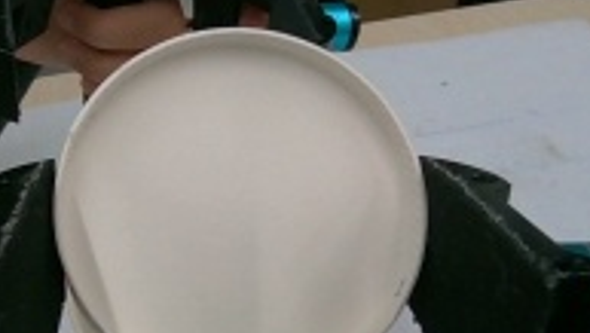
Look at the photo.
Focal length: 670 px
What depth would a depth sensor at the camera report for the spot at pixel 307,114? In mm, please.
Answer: 107 millimeters.
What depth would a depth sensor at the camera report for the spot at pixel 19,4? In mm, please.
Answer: 203 millimeters.
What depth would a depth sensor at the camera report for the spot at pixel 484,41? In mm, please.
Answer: 592 millimeters.
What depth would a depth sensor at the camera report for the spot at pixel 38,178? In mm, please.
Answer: 93 millimeters.
